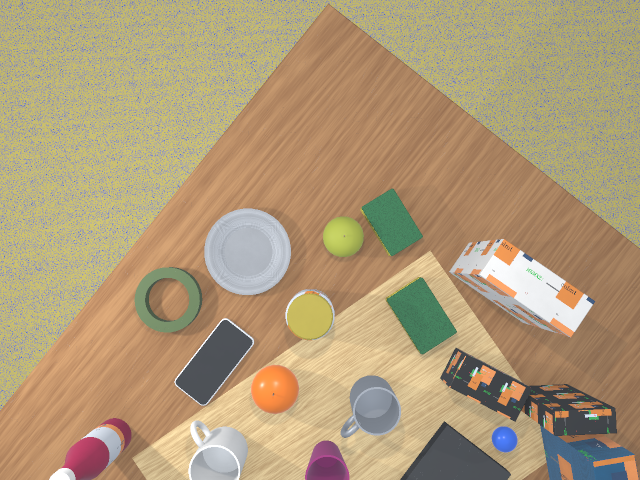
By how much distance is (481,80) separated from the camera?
5.777 ft

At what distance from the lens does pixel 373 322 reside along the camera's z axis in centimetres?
109.2

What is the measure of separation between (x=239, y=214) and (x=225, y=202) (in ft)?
0.12

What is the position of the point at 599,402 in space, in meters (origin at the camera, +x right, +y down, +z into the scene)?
(0.428, 0.249, 0.950)

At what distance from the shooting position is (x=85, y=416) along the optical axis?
3.558 feet

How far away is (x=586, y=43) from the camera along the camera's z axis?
176.6cm

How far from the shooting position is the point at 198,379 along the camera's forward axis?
107.9 cm

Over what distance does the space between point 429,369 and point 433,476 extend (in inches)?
7.02

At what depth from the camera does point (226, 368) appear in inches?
42.52

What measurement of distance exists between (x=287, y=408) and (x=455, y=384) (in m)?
0.28

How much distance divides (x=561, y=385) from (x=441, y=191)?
1.302 ft

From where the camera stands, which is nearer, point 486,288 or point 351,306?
point 486,288

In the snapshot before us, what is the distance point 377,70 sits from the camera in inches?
43.56

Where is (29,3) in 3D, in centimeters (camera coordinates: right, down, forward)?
(-82.5, -67.1, 176.2)

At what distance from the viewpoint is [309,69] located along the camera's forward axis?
1106 mm

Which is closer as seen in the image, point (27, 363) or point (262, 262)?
point (262, 262)

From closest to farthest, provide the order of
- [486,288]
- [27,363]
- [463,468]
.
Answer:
[486,288]
[463,468]
[27,363]

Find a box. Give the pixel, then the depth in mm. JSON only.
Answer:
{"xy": [485, 384], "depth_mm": 1011}
